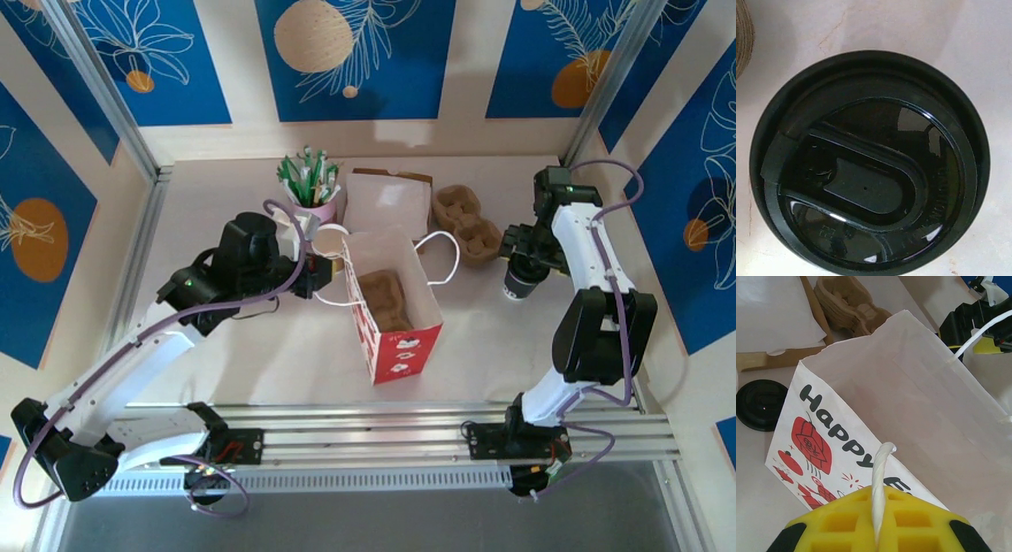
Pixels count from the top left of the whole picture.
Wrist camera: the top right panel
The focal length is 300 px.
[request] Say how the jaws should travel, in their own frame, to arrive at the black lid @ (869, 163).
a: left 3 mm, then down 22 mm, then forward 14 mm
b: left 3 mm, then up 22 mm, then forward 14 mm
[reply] b: left 3 mm, then up 22 mm, then forward 14 mm
